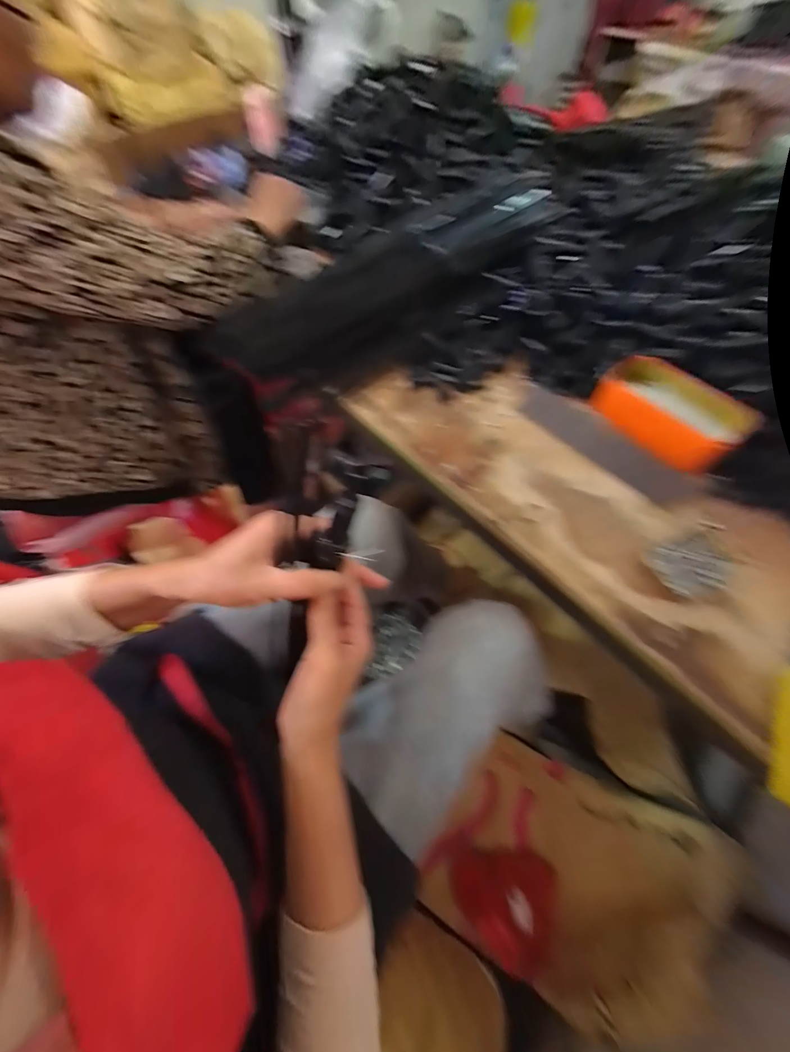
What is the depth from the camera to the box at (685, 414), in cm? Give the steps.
Opposite edges: (601, 378), (733, 450)
True span across the view: about 18.8 cm
Span in pixels = sqrt((733 - 601)^2 + (450 - 378)^2) = 150 px
Focal length: about 360 px
Depth = focal length * true span / span in pixels = 360 * 18.8 / 150 = 45.1 cm
